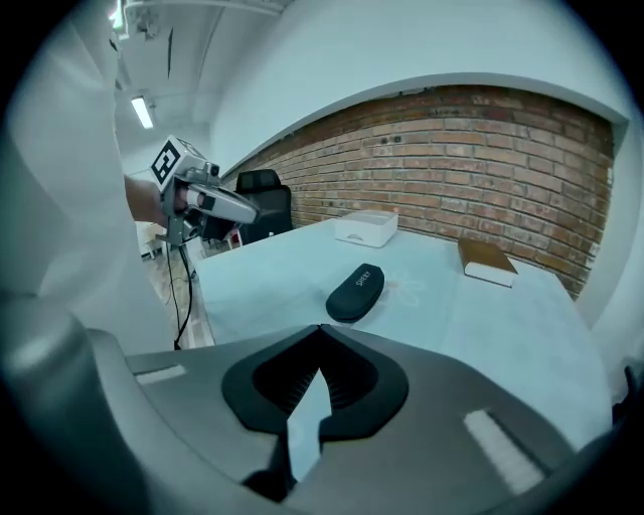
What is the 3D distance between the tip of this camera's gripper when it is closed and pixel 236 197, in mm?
206

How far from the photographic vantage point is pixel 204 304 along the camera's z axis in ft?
0.988

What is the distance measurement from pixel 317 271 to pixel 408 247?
34.1 cm

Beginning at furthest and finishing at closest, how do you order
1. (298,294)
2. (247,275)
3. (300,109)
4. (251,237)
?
(251,237) > (300,109) > (247,275) > (298,294)

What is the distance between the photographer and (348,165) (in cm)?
83.6

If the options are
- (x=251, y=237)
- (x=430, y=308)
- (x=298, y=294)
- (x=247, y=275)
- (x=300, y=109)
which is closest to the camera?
(x=430, y=308)

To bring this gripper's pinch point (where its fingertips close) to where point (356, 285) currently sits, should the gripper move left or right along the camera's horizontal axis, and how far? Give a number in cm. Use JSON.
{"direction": "right", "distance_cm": 6.5}

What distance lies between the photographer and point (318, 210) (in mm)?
1145

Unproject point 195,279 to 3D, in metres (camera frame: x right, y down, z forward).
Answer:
(-1.748, 0.387, 1.714)

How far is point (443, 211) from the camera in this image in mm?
570

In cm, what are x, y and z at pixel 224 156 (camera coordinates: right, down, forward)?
(-172.5, -165.5, 214.5)

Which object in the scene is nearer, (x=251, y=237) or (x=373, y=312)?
(x=373, y=312)

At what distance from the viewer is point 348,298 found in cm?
24.1

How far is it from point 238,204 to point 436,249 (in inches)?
23.66

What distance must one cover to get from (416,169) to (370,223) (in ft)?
1.294

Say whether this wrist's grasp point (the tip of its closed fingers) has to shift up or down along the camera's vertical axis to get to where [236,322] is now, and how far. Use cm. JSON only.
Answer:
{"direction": "down", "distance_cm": 8.6}

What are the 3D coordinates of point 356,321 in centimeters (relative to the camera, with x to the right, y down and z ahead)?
(5.5, 11.7, 23.6)

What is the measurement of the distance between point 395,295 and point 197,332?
58.95 inches

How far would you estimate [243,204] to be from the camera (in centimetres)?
19.1

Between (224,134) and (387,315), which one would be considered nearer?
(387,315)

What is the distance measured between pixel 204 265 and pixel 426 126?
1076 millimetres

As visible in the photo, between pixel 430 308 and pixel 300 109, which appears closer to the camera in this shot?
pixel 430 308

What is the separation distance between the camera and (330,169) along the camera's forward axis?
94.0cm

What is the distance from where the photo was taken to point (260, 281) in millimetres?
384

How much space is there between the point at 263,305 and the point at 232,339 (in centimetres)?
9.5

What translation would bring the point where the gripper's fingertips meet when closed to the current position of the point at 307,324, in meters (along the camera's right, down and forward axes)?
(-0.022, 0.077, 0.147)

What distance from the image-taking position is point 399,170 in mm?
648
